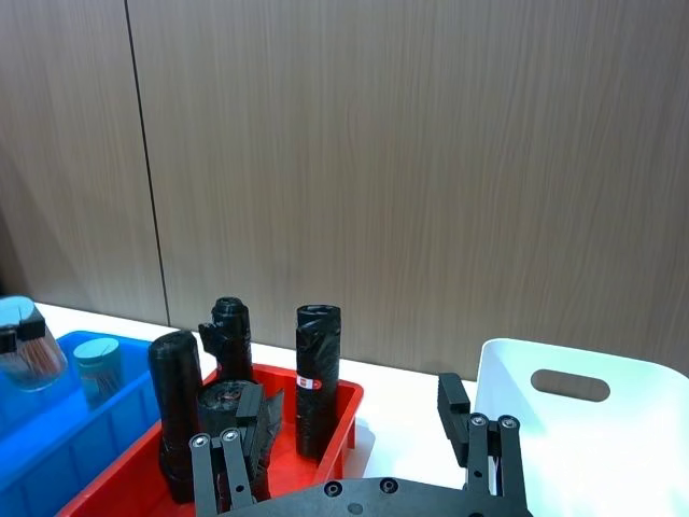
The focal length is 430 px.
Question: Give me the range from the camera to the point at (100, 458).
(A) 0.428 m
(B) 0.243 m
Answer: (A)

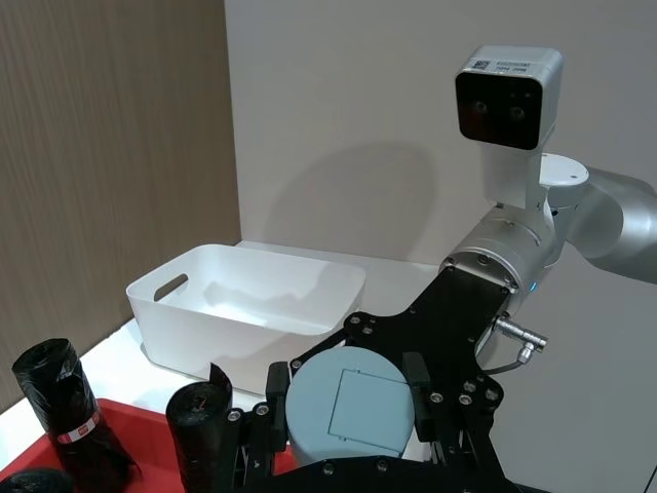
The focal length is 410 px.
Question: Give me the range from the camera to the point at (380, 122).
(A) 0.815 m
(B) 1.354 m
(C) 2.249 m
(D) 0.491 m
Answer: (A)

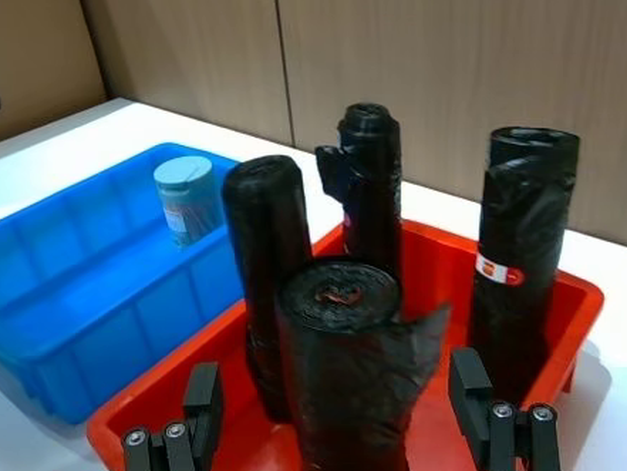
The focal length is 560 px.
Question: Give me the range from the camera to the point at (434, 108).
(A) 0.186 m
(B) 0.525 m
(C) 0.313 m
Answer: (B)

